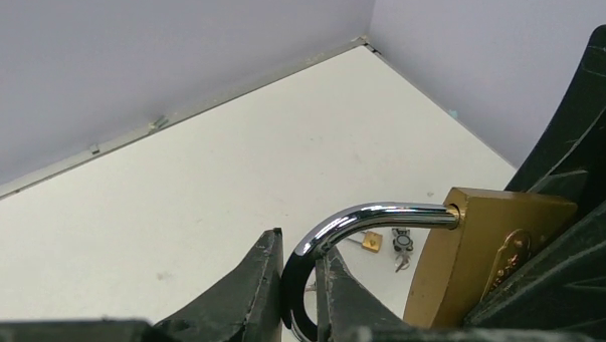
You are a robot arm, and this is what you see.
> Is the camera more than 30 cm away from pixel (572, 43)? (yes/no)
yes
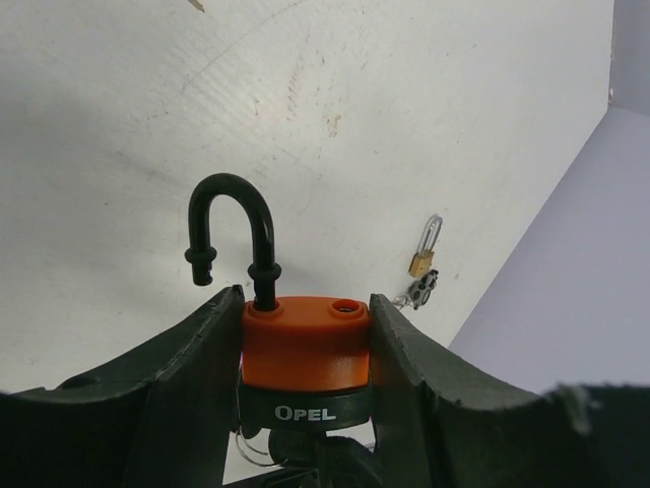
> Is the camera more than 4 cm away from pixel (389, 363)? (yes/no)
yes
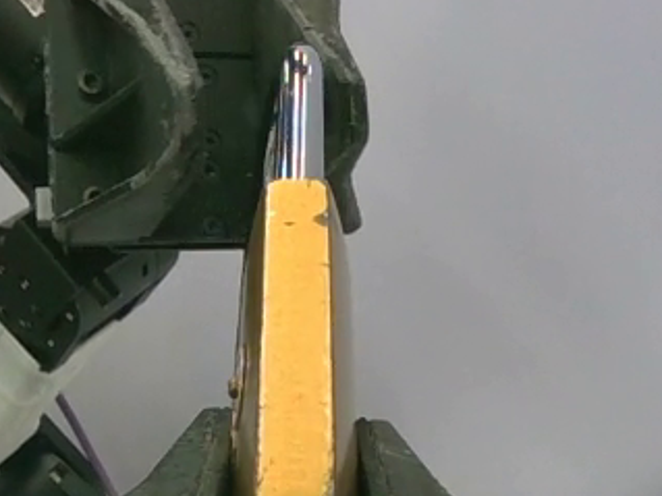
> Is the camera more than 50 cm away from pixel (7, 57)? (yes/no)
no
